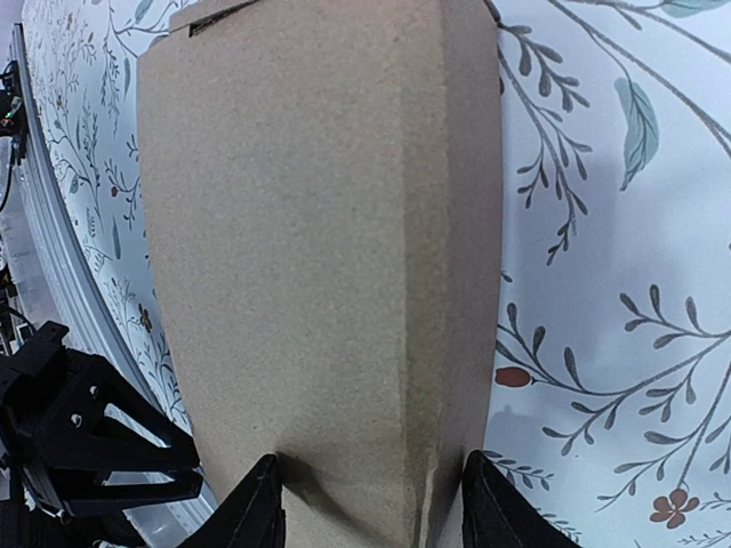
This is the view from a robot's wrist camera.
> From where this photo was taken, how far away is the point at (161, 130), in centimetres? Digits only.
8.8
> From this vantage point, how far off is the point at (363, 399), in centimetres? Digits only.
7.3
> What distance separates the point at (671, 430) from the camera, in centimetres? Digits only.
8.4
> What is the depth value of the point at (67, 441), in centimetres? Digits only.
12.4
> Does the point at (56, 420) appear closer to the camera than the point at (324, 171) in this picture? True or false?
False
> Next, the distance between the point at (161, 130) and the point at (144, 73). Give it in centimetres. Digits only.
2.1
